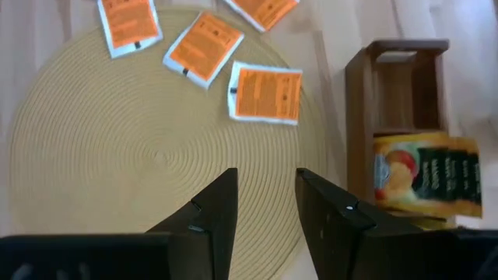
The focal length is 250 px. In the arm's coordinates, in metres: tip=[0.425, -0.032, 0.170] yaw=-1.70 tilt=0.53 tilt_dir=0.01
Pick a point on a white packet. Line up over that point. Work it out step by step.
White packet: pixel (284, 77)
Going straight down, the gripper lands at: (269, 180)
Gap right in the picture: about 0.018 m
Gap up in the picture: about 0.116 m
Picture right, in the arm's axes = (cos(yaw), sin(yaw)) = (cos(-1.70), sin(-1.70)) = (-0.129, -0.992)
Picture up, in the arm's axes = (-sin(yaw), cos(yaw)) = (0.992, -0.129)
Move = gap right * picture right + gap up * picture up = 0.018 * (-0.129, -0.992) + 0.116 * (0.992, -0.129) = (0.113, -0.033) m
Goal = tip + move = (0.425, -0.032) + (0.113, -0.033) = (0.538, -0.065) m
Length of the move = sqrt(0.113^2 + (-0.033)^2) = 0.118 m
Lined up before the move (within 0.02 m)? 0.118 >= 0.02, so no
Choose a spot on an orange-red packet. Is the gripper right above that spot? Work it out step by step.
Orange-red packet: pixel (128, 15)
Going straight down, the gripper lands at: (269, 180)
Gap right in the picture: about -0.169 m
Gap up in the picture: about 0.199 m
Picture right, in the arm's axes = (cos(yaw), sin(yaw)) = (cos(-1.70), sin(-1.70)) = (-0.129, -0.992)
Picture up, in the arm's axes = (-sin(yaw), cos(yaw)) = (0.992, -0.129)
Move = gap right * picture right + gap up * picture up = -0.169 * (-0.129, -0.992) + 0.199 * (0.992, -0.129) = (0.219, 0.142) m
Goal = tip + move = (0.425, -0.032) + (0.219, 0.142) = (0.644, 0.110) m
Length of the move = sqrt(0.219^2 + 0.142^2) = 0.261 m
Lined up (within 0.02 m)? 0.261 >= 0.02, so no
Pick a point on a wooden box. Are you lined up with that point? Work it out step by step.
Wooden box: pixel (394, 92)
Going straight down, the gripper lands at: (269, 180)
Gap right in the picture: about 0.141 m
Gap up in the picture: about 0.097 m
Picture right, in the arm's axes = (cos(yaw), sin(yaw)) = (cos(-1.70), sin(-1.70)) = (-0.129, -0.992)
Picture up, in the arm's axes = (-sin(yaw), cos(yaw)) = (0.992, -0.129)
Move = gap right * picture right + gap up * picture up = 0.141 * (-0.129, -0.992) + 0.097 * (0.992, -0.129) = (0.078, -0.152) m
Goal = tip + move = (0.425, -0.032) + (0.078, -0.152) = (0.503, -0.184) m
Length of the move = sqrt(0.078^2 + (-0.152)^2) = 0.171 m
Lined up (within 0.02 m)? 0.171 >= 0.02, so no
